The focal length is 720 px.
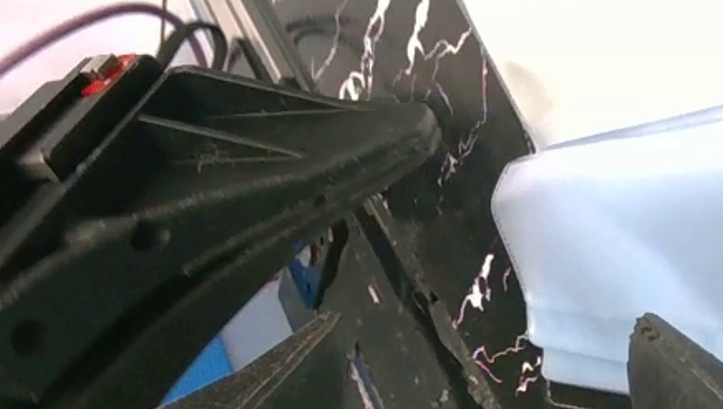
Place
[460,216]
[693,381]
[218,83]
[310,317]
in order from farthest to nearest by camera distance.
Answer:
[310,317]
[460,216]
[218,83]
[693,381]

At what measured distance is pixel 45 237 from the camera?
0.181 meters

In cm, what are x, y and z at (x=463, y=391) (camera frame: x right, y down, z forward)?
(4.5, 8.3, 31.4)

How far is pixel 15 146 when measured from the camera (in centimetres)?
19.8

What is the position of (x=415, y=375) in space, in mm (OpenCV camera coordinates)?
(26, 82, 343)

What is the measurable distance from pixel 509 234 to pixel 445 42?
93 millimetres

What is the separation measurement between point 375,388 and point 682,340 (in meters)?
0.278

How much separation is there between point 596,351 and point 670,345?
0.093m

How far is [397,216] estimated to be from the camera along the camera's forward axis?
1.106 ft

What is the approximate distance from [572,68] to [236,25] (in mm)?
376

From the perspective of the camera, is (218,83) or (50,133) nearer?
(50,133)

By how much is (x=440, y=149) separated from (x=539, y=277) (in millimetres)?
92

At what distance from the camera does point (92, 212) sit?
0.632ft

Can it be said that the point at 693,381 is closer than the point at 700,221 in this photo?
Yes

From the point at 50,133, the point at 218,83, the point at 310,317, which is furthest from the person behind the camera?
the point at 310,317

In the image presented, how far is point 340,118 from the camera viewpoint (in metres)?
0.208

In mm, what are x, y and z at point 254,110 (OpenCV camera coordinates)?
(-30, -28, 223)

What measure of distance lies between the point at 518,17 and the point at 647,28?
4.2 centimetres

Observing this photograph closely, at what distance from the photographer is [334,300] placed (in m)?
0.420

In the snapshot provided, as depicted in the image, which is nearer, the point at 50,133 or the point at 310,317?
the point at 50,133

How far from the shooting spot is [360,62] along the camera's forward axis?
1.175ft

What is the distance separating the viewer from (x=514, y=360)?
261 mm

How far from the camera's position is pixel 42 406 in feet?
0.585
